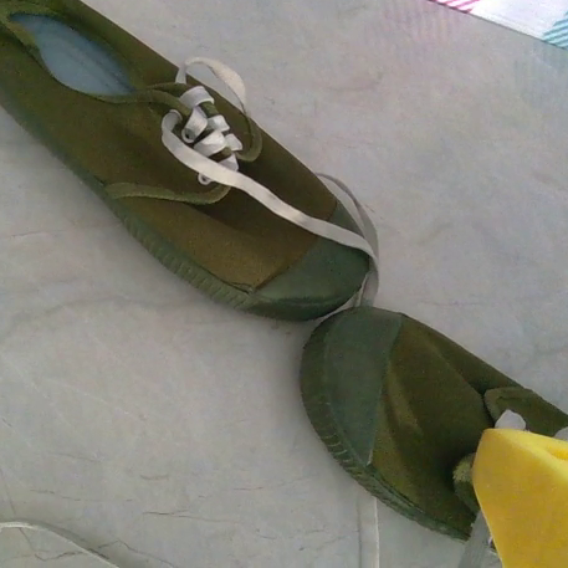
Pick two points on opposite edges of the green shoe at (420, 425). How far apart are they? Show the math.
Real span ≈ 9.5 cm
Edge pixels: (376, 494), (467, 352)
Apparent span = √((467 - 376)² + (494 - 352)²) = 169 px
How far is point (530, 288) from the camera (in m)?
0.36
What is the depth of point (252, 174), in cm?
27.4
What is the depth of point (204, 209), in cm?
26.0
